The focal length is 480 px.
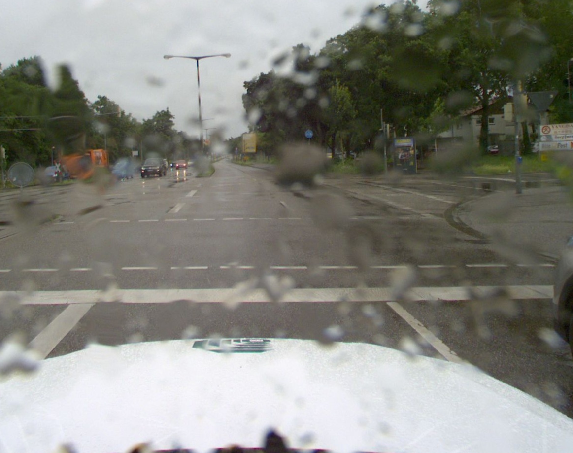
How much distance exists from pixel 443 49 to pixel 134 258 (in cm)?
4085

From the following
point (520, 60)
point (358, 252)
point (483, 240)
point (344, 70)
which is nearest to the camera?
point (358, 252)

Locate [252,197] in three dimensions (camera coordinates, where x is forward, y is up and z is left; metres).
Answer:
(17.25, 1.04, 1.29)

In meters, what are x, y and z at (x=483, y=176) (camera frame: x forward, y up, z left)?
(25.66, 2.60, -9.83)

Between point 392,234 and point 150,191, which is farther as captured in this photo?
point 150,191

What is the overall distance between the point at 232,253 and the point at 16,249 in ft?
12.8

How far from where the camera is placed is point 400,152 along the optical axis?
3198 centimetres

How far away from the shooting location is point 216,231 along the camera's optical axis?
32.0 feet

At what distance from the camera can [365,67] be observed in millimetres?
41464

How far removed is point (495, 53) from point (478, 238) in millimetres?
39081

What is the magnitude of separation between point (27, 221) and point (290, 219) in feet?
21.2

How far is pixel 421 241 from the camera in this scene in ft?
29.9

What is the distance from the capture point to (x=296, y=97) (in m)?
48.4

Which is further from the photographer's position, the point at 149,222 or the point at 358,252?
the point at 149,222

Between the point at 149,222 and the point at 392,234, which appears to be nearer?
the point at 392,234

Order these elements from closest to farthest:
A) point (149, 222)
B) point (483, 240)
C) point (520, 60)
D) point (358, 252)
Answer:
point (358, 252) < point (483, 240) < point (149, 222) < point (520, 60)

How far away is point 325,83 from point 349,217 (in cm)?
3296

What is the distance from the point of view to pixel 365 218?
12.0m

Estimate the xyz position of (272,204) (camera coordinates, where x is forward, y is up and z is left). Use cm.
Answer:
(1489, 68, 47)

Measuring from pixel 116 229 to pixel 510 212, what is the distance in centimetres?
944

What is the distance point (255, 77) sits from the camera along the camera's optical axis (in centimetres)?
6357

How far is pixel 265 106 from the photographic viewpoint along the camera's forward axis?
55069 mm

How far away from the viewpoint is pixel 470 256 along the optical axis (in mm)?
7765
